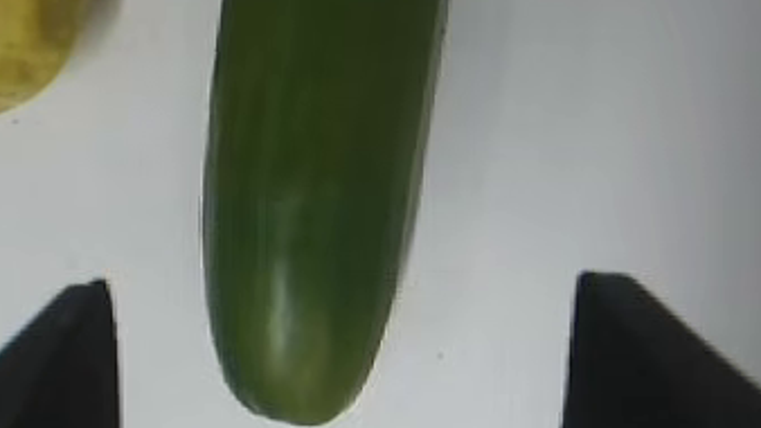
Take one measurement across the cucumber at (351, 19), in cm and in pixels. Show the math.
Physical span ≈ 4.7 cm
Endpoints: (225, 0), (441, 33)
Span in the image = √((441 − 225)² + (33 − 0)²) = 219 px
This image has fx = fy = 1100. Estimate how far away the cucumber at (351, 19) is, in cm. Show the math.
Distance from the camera = focal length × physical span ÷ span in the image = 1100 × 4.7 ÷ 219 = 23.6 cm
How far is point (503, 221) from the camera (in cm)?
25.7
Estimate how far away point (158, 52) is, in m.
0.27
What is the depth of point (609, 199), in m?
0.25
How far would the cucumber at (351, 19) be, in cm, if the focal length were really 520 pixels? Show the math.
Distance from the camera = focal length × physical span ÷ span in the image = 520 × 4.7 ÷ 219 = 11.2 cm
